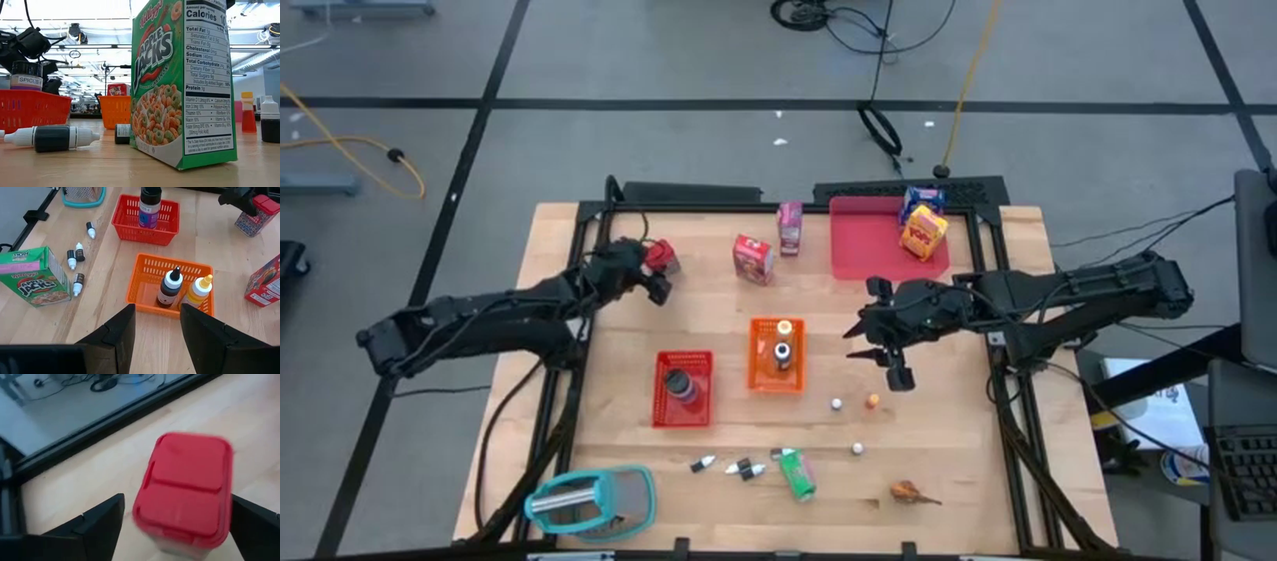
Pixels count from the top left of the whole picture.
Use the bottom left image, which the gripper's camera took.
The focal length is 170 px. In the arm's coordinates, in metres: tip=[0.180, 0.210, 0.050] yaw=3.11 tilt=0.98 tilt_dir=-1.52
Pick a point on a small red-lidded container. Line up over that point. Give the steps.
Small red-lidded container: at (183, 486)
Where the gripper would land: (172, 498)
Offset right in the image ≈ 0.007 m
Offset up in the image ≈ -0.004 m
Image right, in the arm's axes = (cos(yaw), sin(yaw)) = (cos(3.11), sin(3.11)) = (-1.000, 0.032)
Image up, in the arm's axes = (-sin(yaw), cos(yaw)) = (-0.032, -1.000)
Move = offset right × image right + offset up × image up = 0.007 × (-1.000, 0.032) + (-0.004) × (-0.032, -1.000) = (-0.007, 0.004) m
New position = tip + move = (0.180, 0.210) + (-0.007, 0.004) = (0.173, 0.214) m
Distance to move = √((-0.007)² + 0.004²) = 0.008 m
Lined up already (within 0.02 m)? 0.008 < 0.02, so yes
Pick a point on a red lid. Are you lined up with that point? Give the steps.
Red lid: at (225, 493)
Where the gripper would land: (172, 498)
Offset right in the image ≈ 0.028 m
Offset up in the image ≈ -0.009 m (measured parallel to the ground, though from here the point appears above the landing spot)
Image right, in the arm's axes = (cos(yaw), sin(yaw)) = (cos(3.11), sin(3.11)) = (-1.000, 0.032)
Image up, in the arm's axes = (-sin(yaw), cos(yaw)) = (-0.032, -1.000)
Move = offset right × image right + offset up × image up = 0.028 × (-1.000, 0.032) + (-0.009) × (-0.032, -1.000) = (-0.028, 0.010) m
New position = tip + move = (0.180, 0.210) + (-0.028, 0.010) = (0.152, 0.220) m
Distance to move = √((-0.028)² + 0.010²) = 0.030 m
Lined up (within 0.02 m)? 0.030 ≥ 0.02, so no
